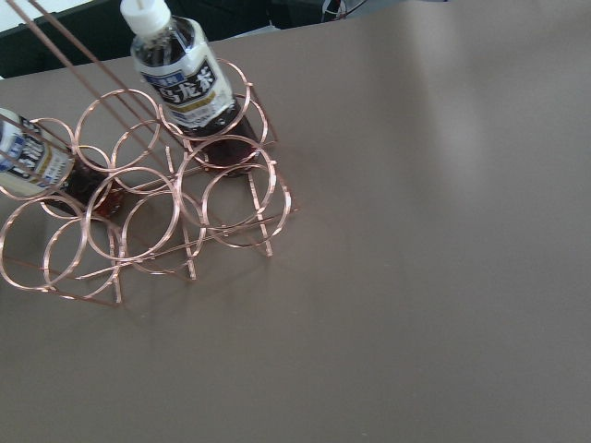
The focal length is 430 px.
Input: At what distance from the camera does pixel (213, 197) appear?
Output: 49 cm
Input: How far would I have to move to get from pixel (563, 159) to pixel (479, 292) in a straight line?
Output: 17 cm
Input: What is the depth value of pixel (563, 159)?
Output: 44 cm
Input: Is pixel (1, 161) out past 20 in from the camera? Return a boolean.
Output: false
